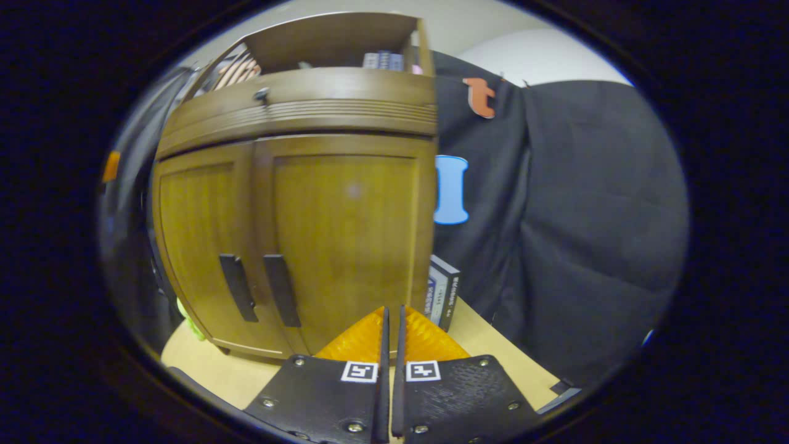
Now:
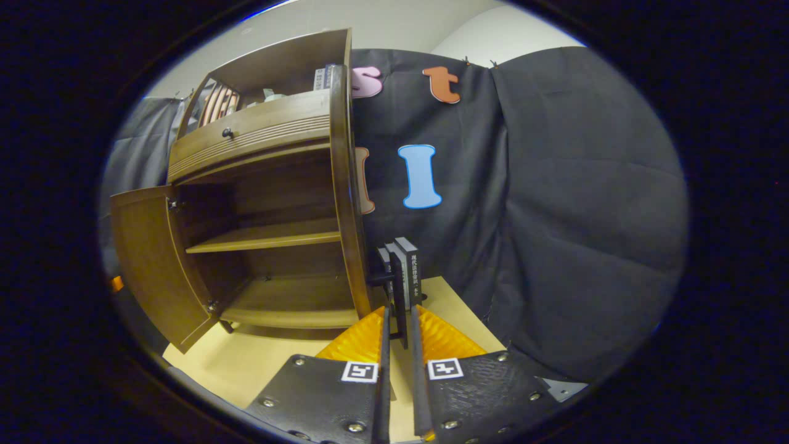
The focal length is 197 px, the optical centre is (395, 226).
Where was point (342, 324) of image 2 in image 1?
hidden
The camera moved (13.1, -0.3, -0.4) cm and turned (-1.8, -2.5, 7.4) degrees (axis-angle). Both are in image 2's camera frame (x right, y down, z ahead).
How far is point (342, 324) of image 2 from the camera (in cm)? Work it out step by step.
In image 1: hidden, so can't triangulate
Depth: about 40.6 cm
